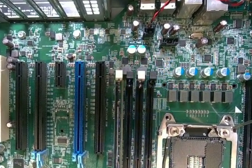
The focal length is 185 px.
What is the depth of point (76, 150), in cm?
18.1
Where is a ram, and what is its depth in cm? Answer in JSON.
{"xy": [118, 133], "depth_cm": 18.6}
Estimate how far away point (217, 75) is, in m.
0.176
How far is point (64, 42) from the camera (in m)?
0.189
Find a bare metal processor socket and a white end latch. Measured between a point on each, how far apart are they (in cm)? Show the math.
Bare metal processor socket: pixel (196, 156), depth ≈ 18.1 cm
White end latch: pixel (119, 75), depth ≈ 16.7 cm
Difference in the image plane ≈ 11.0 cm
Depth difference = 18.1 - 16.7 = 1.4 cm
Straight-line distance = √(difference in the image plane² + depth difference²) = √(11.0² + 1.4²) = 11.1 cm
